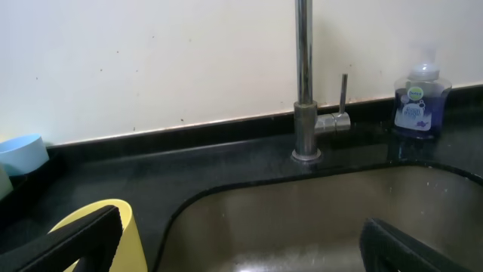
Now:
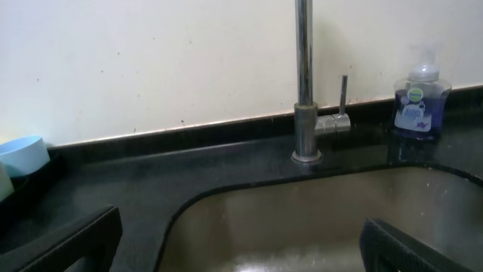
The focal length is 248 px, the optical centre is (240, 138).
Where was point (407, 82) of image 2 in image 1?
[408, 81]
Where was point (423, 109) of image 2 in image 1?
[423, 108]
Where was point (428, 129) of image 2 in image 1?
[428, 128]
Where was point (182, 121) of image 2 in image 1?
[182, 120]
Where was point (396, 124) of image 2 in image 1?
[396, 123]
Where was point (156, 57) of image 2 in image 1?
[156, 56]
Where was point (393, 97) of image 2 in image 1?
[393, 95]
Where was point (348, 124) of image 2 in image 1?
[348, 123]
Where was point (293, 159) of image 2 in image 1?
[292, 158]
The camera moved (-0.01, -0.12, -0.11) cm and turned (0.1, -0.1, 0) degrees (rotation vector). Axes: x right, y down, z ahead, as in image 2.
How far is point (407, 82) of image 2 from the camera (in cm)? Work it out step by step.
Match in image 1: (408, 81)
Lens distortion: small
Without the rotation = (408, 81) rotated by (-0.1, 0.1, 0) degrees = (409, 81)
Parallax in x = 409 - 407 = 2 px, too small to triangulate
Depth by eye ≈ 43.1 cm
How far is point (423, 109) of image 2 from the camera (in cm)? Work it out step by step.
Match in image 1: (423, 108)
Lens distortion: small
Without the rotation = (423, 108) rotated by (-0.1, 0.1, 0) degrees = (424, 108)
Parallax in x = 424 - 423 = 1 px, too small to triangulate
Depth by eye ≈ 42.4 cm
